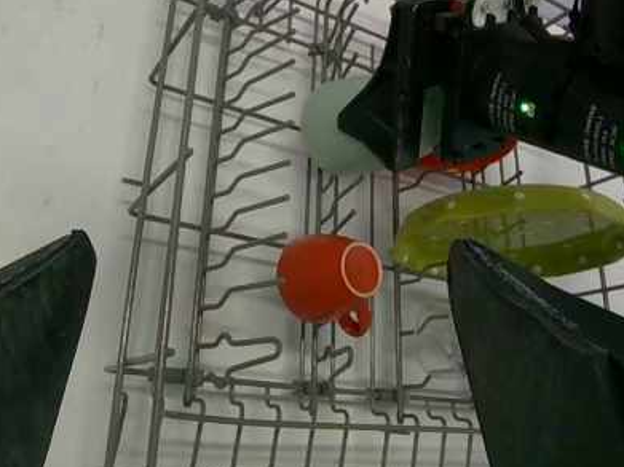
end effector advance needed to reach the orange cup located at <329, 273> = 13.6 centimetres.
the orange cup located at <329, 273> L-R distance from jaws = 2.9 centimetres to the right.
